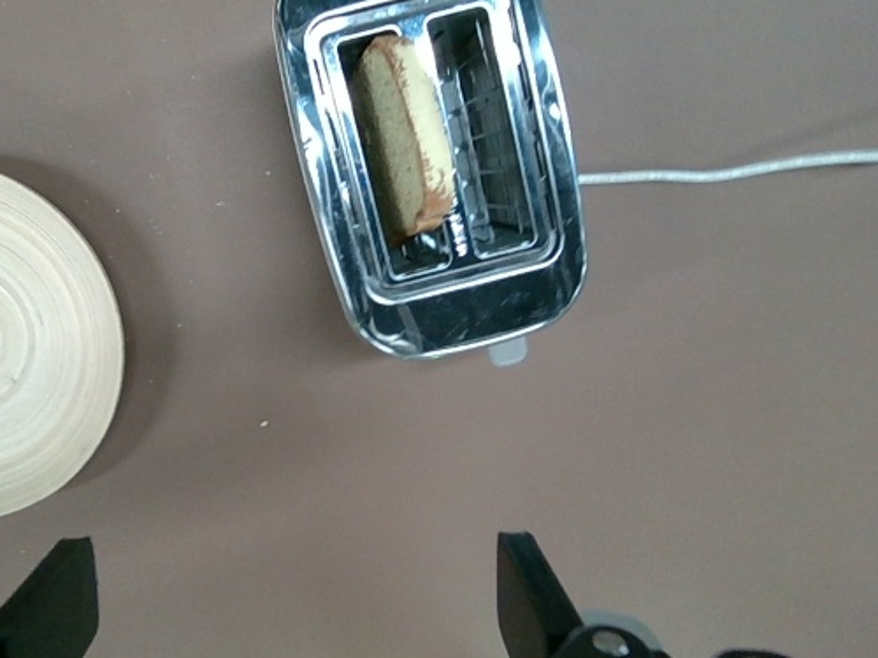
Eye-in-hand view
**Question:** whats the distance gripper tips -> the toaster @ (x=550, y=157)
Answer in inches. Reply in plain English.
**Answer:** The toaster @ (x=550, y=157) lies roughly 11.9 inches from the fingertips.

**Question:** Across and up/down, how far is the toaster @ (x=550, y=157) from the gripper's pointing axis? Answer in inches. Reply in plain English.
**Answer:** Aligning the claw with the toaster @ (x=550, y=157) in gripper coordinates takes 5.3 inches right and 4.5 inches up.

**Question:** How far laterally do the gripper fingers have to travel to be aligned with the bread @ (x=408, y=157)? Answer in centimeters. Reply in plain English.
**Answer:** The sideways correction needed to align the end effector with the bread @ (x=408, y=157) is 4.8 centimeters right.

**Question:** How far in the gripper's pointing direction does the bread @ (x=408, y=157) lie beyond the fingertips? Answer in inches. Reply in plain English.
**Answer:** Measured along the approach axis, the fingertips are short of the bread @ (x=408, y=157) by 8.8 inches.

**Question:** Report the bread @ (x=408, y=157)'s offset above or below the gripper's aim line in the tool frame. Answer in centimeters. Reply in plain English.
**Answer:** The gripper's vertical error to the bread @ (x=408, y=157), expressed in its own frame, is 11.3 centimeters up.

